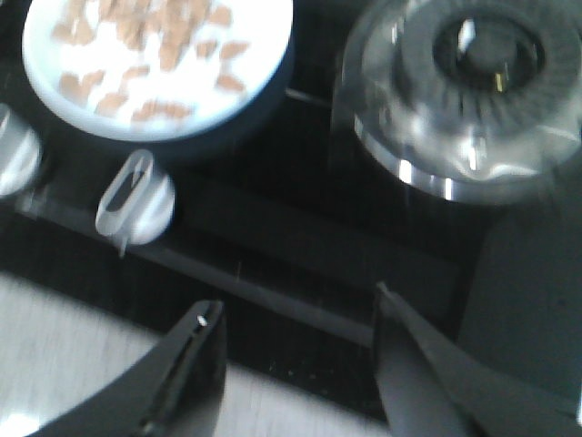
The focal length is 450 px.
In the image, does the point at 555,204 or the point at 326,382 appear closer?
the point at 326,382

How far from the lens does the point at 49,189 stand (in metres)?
0.296

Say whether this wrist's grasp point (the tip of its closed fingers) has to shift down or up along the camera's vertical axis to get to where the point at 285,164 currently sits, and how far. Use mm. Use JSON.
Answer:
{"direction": "up", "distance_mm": 61}

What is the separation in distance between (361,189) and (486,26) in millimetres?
129

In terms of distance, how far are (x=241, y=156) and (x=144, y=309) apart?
113mm

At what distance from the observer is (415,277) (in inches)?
10.51

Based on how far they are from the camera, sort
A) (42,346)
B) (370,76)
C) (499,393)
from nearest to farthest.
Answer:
1. (499,393)
2. (42,346)
3. (370,76)

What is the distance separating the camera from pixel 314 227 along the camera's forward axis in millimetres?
280

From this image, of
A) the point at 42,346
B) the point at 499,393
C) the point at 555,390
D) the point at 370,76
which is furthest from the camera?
the point at 370,76

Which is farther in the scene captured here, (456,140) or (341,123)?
(341,123)

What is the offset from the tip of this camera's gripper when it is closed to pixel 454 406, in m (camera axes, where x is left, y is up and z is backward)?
(-0.021, 0.003, 0.050)

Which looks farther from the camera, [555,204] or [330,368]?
[555,204]

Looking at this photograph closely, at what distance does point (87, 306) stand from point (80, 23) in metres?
0.208

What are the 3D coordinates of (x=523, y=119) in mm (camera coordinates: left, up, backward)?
(-138, 52, -265)

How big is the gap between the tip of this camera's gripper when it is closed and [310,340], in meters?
0.149

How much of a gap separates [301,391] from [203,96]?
19.8cm

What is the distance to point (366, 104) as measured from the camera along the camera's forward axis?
0.297m

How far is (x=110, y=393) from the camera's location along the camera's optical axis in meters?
0.074

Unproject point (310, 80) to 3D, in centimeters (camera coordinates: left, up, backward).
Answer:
(-1.6, 9.0, -31.6)

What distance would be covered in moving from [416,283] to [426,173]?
69 millimetres

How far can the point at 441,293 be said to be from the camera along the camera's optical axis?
0.263m

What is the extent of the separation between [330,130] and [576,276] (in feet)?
0.563

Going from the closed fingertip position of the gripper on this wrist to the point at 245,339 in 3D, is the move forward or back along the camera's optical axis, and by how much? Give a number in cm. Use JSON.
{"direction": "forward", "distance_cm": 14.4}

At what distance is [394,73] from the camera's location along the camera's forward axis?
0.988 ft

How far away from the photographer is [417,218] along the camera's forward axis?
0.915ft

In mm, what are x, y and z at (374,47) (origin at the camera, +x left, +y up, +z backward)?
(-59, 110, -310)

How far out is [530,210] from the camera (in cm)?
27.8
